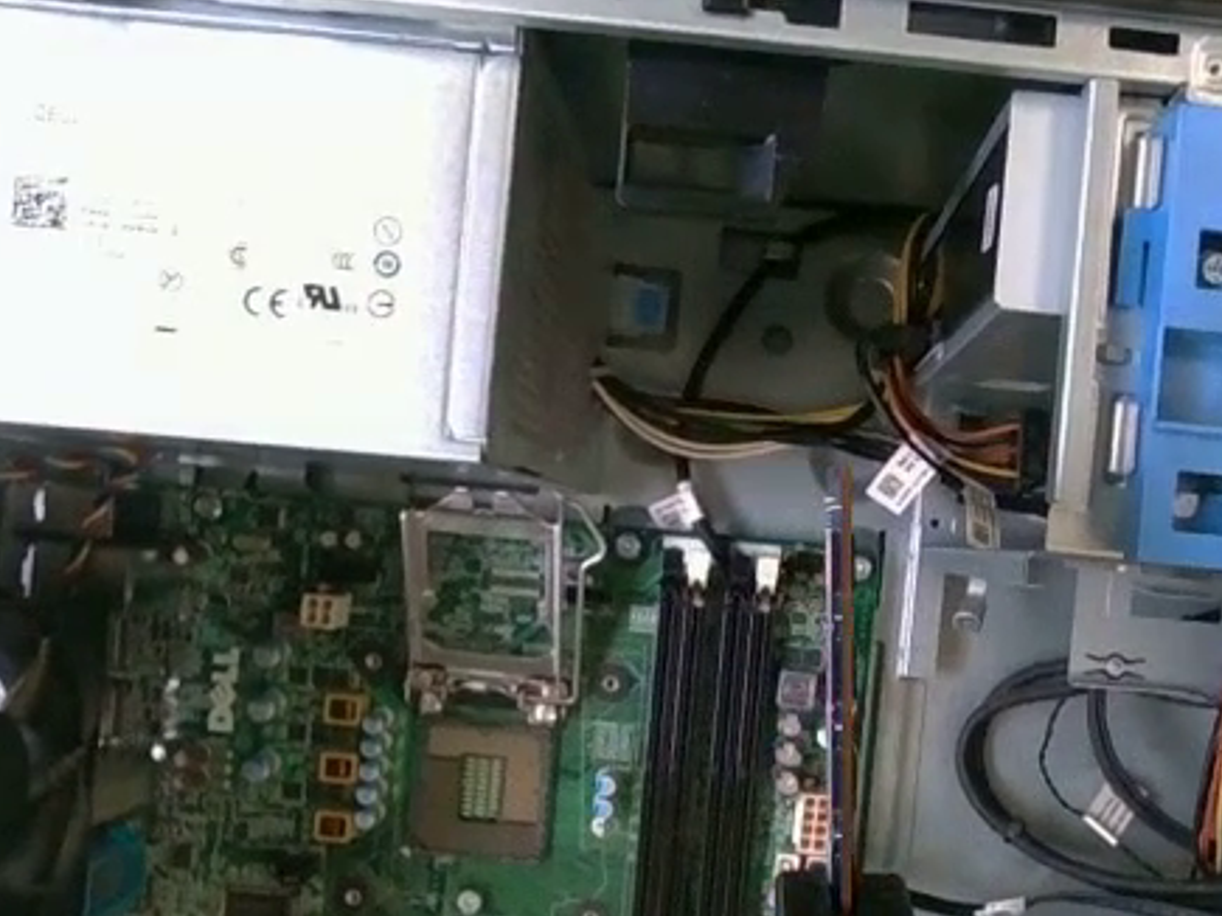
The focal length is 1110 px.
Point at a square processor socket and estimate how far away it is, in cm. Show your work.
Pixel: (478, 802)
Edges: (414, 784), (548, 795)
Span in pixels = sqrt((548 - 414)^2 + (795 - 784)^2) = 134 px
True span: about 4.2 cm
Depth = focal length * true span / span in pixels = 1110 * 4.2 / 134 = 34.8 cm
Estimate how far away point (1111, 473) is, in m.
0.20
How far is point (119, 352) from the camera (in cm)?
20.4
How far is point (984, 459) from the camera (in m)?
0.33
